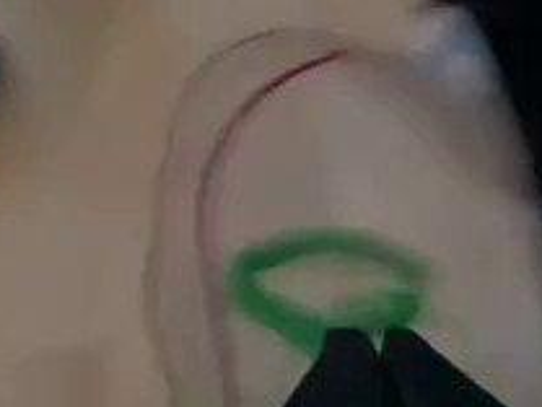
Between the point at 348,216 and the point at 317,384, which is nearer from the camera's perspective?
the point at 317,384

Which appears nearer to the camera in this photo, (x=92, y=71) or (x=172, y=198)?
(x=172, y=198)

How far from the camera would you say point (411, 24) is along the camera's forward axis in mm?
384

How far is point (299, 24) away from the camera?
390mm

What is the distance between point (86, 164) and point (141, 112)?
0.04 meters

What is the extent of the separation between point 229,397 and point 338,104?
0.14 meters

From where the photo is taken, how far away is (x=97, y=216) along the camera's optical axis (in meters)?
0.32

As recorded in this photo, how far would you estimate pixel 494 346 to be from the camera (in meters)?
0.27

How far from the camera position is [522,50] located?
0.480 feet

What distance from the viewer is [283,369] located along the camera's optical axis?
0.27 meters

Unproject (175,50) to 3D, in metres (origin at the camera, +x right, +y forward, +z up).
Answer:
(-0.043, 0.385, 0.069)

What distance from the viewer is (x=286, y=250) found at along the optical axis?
0.30 m

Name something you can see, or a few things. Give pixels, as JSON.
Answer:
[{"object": "green band", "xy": [320, 289]}]

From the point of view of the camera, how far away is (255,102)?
357 millimetres

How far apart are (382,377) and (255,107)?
0.27 m

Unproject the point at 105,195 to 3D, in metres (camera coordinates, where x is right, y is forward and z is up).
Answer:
(-0.064, 0.327, 0.003)

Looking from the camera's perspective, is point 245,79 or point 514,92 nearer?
point 514,92

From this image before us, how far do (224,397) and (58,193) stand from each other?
4.51 inches
